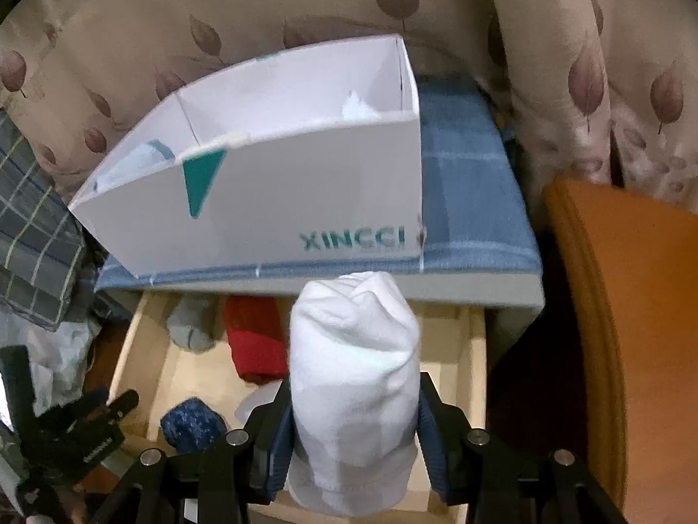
To group a napkin with the open drawer seen at (476, 362), which side of the photo, left or right, should it be placed on?

Right.

Moving sideways, through which edge could the open drawer seen at (476, 362) leave the frame after the shorter trip: right or left?

Right.

